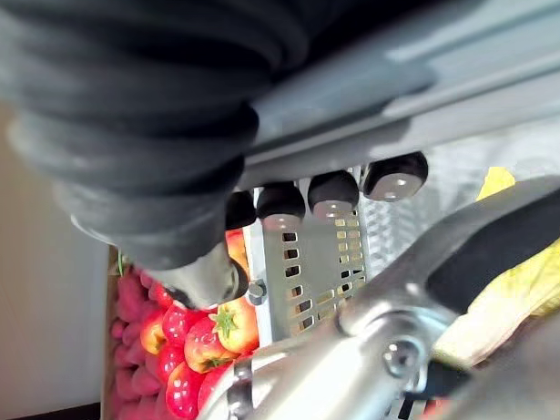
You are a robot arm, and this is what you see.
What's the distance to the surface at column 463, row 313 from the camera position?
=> 6.7 centimeters
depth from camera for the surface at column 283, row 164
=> 9.4 centimeters
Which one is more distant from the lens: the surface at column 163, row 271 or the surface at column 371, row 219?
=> the surface at column 371, row 219
